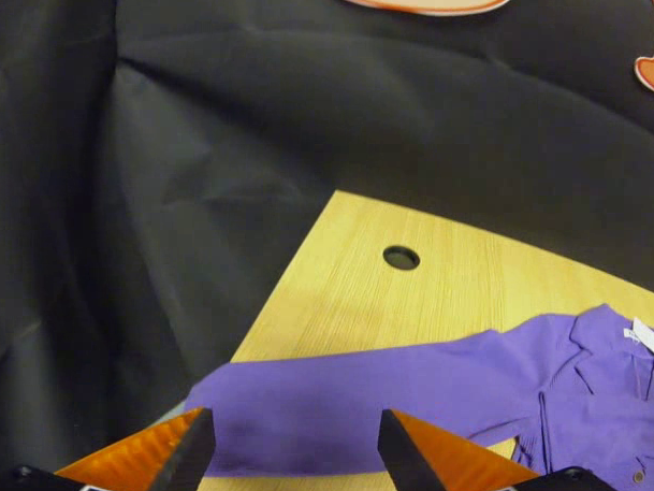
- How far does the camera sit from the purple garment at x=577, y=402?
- Maybe 298 mm.
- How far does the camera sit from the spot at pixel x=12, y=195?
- Maybe 383 mm.
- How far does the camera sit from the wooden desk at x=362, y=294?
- Maybe 440 mm.
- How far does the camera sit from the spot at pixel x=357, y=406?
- Maybe 294 mm.
